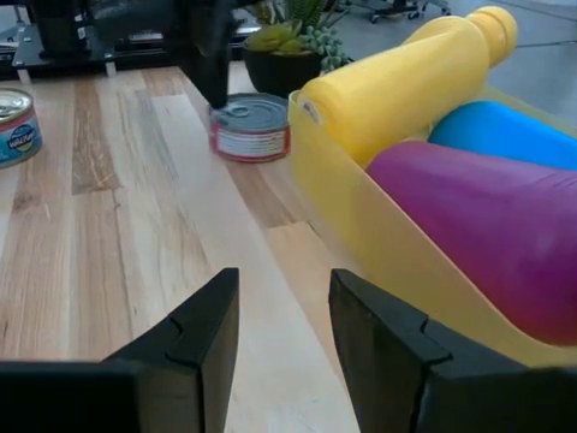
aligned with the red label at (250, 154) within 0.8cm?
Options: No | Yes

No

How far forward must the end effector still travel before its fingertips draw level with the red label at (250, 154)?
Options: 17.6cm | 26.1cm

26.1cm

